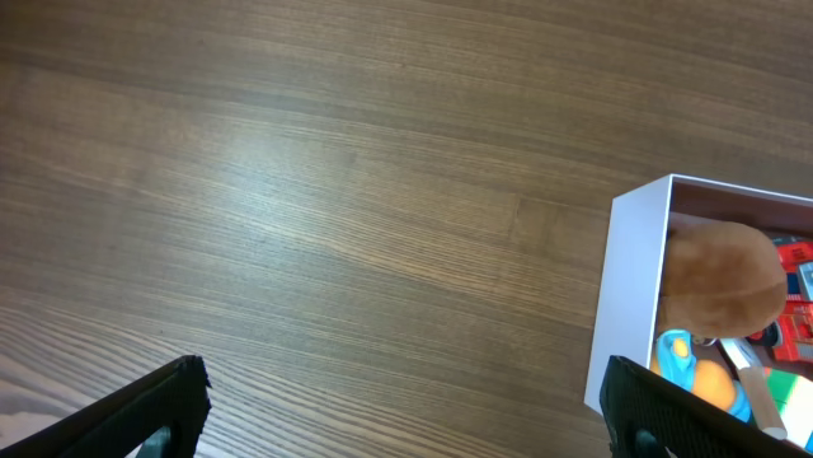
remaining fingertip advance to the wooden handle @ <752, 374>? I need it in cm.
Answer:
17.0 cm forward.
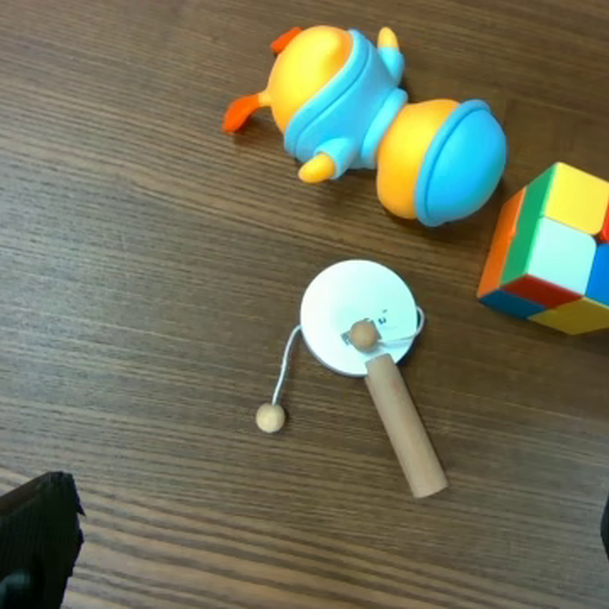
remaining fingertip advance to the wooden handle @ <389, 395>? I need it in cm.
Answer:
11.4 cm forward.
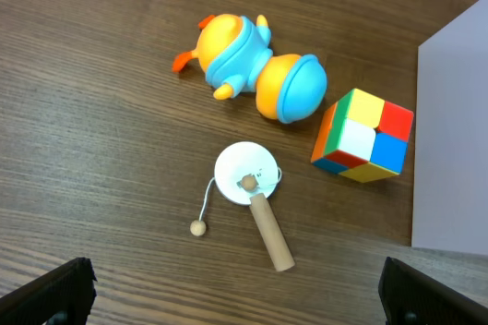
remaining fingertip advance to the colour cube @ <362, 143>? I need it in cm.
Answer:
12.4 cm forward.
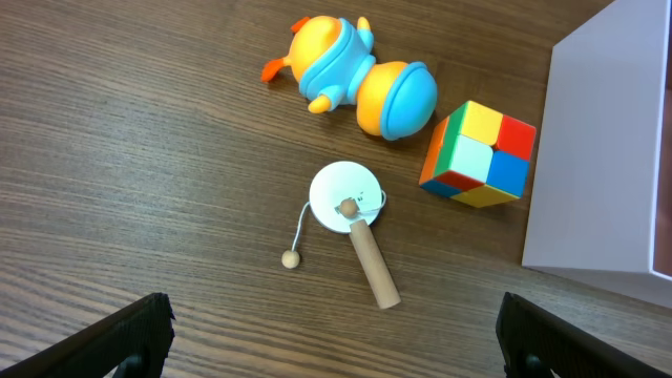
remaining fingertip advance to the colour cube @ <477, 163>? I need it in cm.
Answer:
12.4 cm forward.
